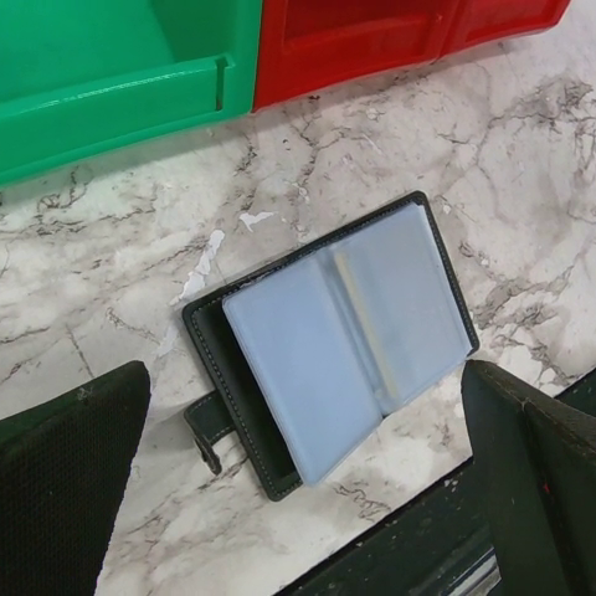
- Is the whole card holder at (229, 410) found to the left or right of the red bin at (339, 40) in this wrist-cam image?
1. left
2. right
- 1
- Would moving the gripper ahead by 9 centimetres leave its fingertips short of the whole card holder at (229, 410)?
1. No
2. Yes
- 1
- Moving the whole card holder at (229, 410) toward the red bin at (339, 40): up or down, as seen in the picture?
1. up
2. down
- 1
